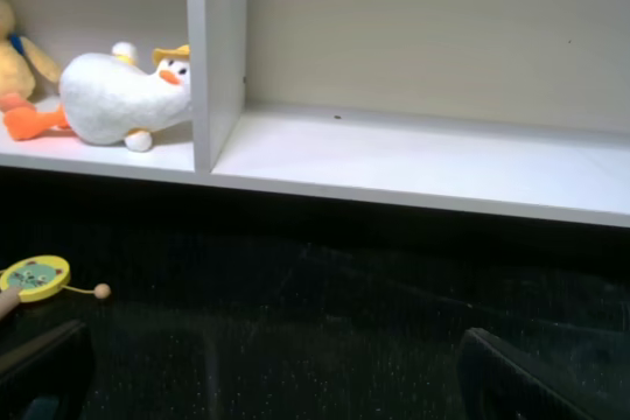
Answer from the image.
- How far must I translate sideways so my jaws align with the white goose plush at pixel (123, 104)?
- 13.4 cm to the left
- How far must I translate sideways so my jaws align with the small rattle drum at pixel (35, 279)?
- 19.6 cm to the left
- What forward distance along the gripper's axis separates the fingertips from the small rattle drum at pixel (35, 279)?
- Around 16.6 cm
- How far ahead of your fingertips is the white goose plush at pixel (123, 104), counting only the way the gripper faces?
- Around 25.0 cm
- how far is the white goose plush at pixel (123, 104) off the gripper line vertically in the hand cam
- 0.3 cm up
